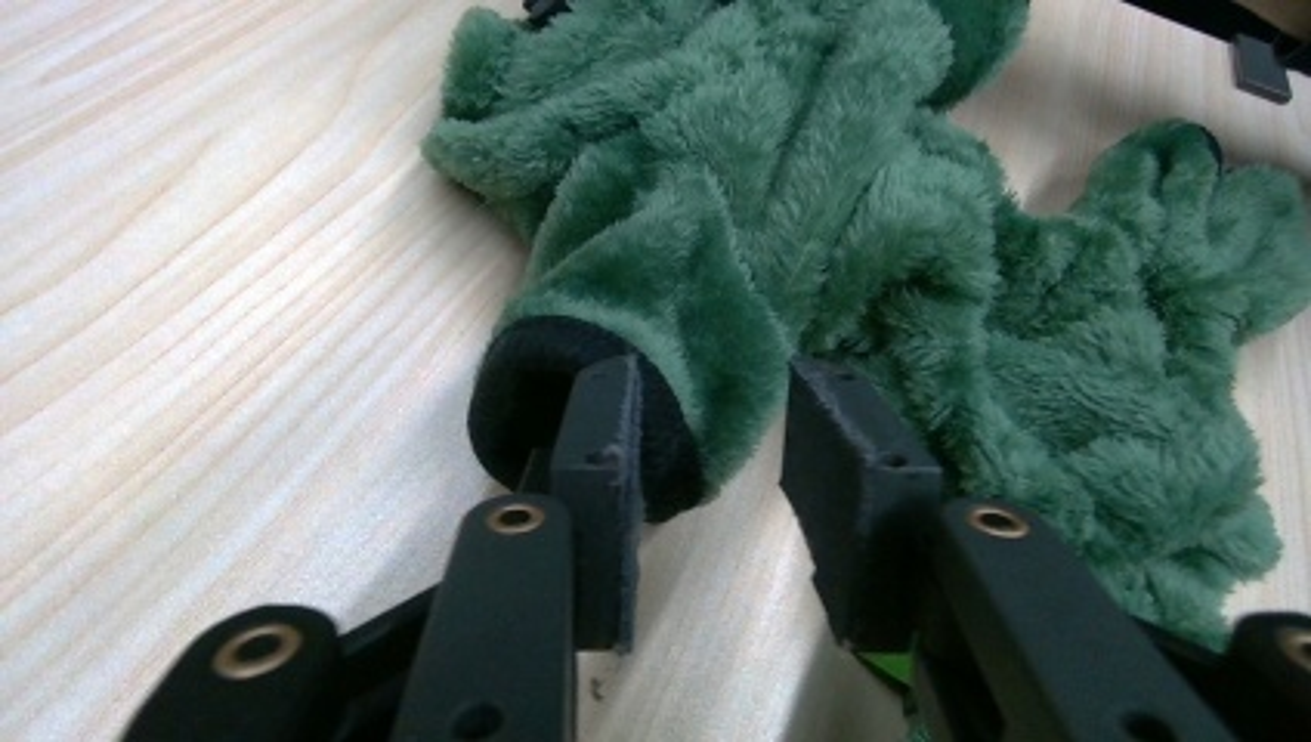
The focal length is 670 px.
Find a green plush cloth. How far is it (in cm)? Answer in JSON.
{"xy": [752, 199], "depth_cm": 13.5}
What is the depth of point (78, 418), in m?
0.13
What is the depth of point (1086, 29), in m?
0.29
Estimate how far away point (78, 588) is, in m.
0.12
